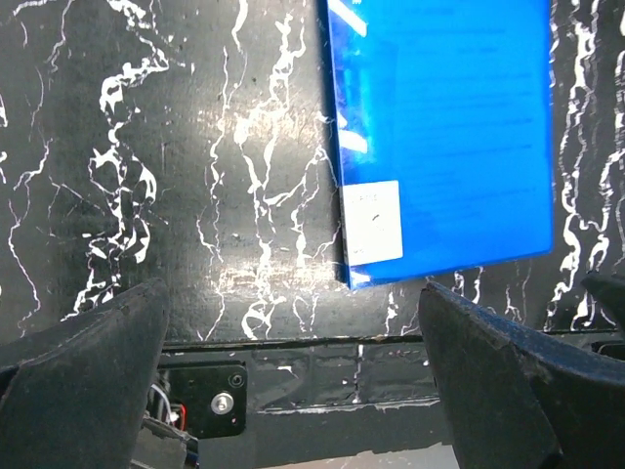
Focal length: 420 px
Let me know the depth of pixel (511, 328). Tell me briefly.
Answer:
Approximately 0.101 m.
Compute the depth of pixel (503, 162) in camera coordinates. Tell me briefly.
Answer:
It's about 0.433 m away.
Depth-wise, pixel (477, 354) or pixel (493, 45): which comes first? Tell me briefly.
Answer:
Going with pixel (477, 354).
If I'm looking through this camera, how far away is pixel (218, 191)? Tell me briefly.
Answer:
The depth is 0.360 m.
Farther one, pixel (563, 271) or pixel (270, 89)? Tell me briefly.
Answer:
Pixel (563, 271) is the farther one.
